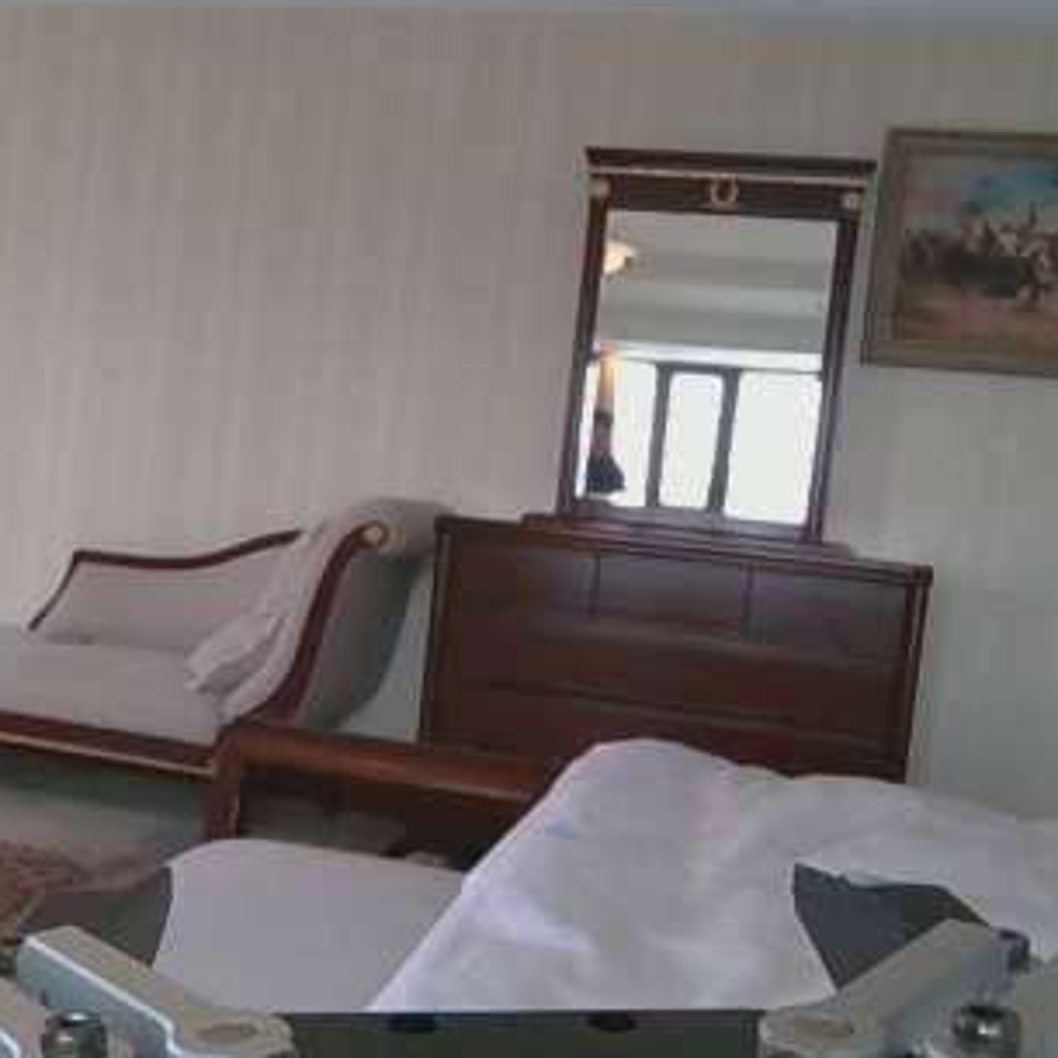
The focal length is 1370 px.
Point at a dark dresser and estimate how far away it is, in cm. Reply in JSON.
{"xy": [681, 640], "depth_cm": 317.7}
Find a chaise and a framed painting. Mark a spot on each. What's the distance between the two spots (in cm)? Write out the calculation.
Chaise: at (43, 646), depth ≈ 366.4 cm
Framed painting: at (1038, 251), depth ≈ 337.3 cm
Offset in the image plane ≈ 272.6 cm
Depth offset = 366.4 - 337.3 = 29.1 cm
Total distance = sqrt(offset in the image plane^2 + depth offset^2) = sqrt(272.6^2 + 29.1^2) = 274.1 cm
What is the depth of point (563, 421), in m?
3.646
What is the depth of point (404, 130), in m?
3.735
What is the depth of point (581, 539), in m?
3.225
